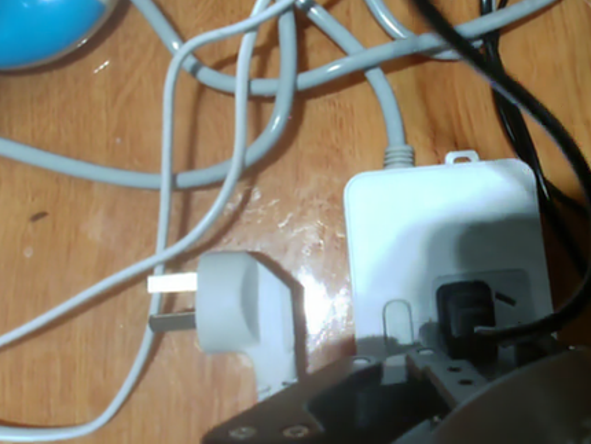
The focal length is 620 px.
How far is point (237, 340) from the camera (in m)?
0.216
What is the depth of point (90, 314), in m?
0.244
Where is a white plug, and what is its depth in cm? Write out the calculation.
Pixel: (241, 319)
Opposite edges: (173, 273), (293, 351)
Span in pixels = √((293 − 173)² + (351 − 273)²) = 143 px
Real span ≈ 5.3 cm
Distance from the camera = focal length × real span ÷ span in pixels = 620 × 5.3 ÷ 143 = 23.0 cm
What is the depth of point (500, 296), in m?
0.215
